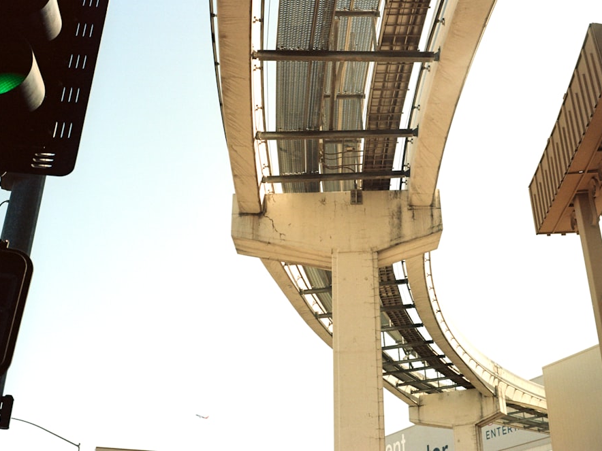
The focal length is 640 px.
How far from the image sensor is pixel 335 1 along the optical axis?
12.4 metres

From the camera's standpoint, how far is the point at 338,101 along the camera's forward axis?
602 inches

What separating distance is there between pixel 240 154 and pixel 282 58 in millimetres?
2601

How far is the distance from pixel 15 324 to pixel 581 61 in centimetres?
739

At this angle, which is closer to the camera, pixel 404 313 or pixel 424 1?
pixel 424 1

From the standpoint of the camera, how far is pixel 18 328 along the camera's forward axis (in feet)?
5.22

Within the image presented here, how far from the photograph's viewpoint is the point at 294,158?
1654 centimetres

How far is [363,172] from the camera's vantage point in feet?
53.4

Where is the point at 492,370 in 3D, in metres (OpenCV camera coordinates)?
(9.88, 7.47, 32.85)

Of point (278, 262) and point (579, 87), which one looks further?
point (278, 262)

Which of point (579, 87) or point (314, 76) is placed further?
point (314, 76)

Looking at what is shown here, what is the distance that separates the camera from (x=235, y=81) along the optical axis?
1247 cm

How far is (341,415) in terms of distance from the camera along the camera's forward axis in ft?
49.3

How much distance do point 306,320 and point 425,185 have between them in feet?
38.1

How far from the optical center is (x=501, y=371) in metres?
33.5

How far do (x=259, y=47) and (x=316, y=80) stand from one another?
85.1 inches

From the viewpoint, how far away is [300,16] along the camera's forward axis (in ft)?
41.5

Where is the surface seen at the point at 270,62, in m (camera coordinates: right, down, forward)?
(-0.65, -3.44, 13.51)

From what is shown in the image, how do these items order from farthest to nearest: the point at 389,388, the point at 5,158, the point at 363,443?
the point at 389,388 → the point at 363,443 → the point at 5,158

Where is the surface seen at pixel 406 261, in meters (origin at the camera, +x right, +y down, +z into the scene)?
(3.39, 1.15, 20.44)

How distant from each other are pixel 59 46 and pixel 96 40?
0.42 feet

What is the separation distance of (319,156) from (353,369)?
5347 millimetres

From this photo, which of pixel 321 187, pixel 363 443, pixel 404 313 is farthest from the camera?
pixel 404 313
